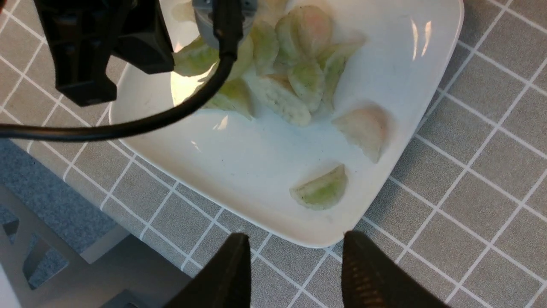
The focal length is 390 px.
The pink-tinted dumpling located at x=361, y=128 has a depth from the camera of 30.4 cm.
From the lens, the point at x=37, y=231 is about 49.9 cm away.
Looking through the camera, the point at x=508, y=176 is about 30.5 cm away.
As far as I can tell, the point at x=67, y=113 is 37.7 cm from the camera.
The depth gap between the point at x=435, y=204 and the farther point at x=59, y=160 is 6.4 cm.
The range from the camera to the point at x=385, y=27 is 31.4 cm.
